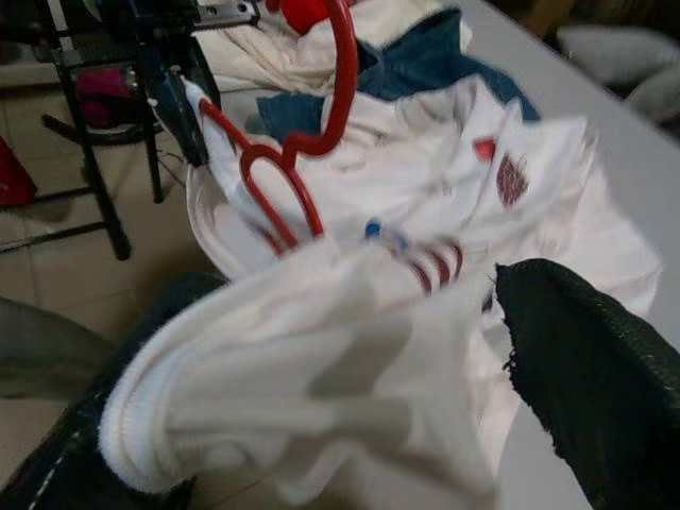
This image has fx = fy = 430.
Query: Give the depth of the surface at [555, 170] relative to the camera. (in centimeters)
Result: approx. 45.4 centimeters
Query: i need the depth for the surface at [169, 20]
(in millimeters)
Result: approx. 246 millimeters
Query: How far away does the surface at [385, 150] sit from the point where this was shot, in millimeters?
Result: approx. 416 millimeters
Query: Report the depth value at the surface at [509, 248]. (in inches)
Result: approx. 15.2 inches
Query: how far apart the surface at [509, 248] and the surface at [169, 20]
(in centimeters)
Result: approx. 31.7 centimeters
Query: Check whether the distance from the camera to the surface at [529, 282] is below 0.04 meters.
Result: no
